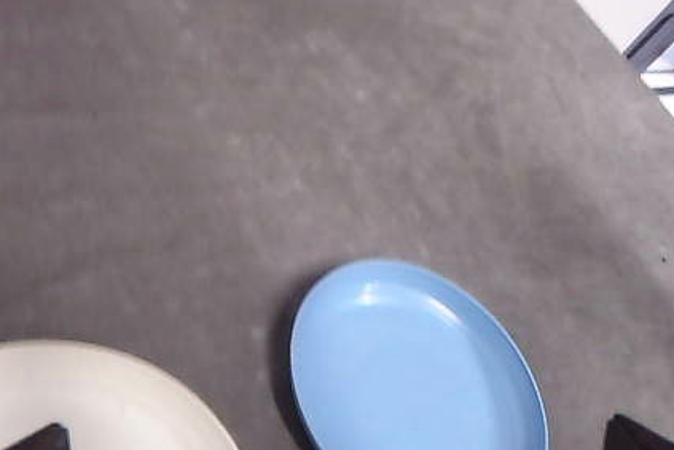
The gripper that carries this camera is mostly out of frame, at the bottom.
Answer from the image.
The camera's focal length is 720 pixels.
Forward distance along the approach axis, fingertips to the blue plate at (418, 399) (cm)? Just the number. 33
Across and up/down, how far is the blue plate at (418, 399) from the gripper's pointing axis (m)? right: 0.05, down: 0.19
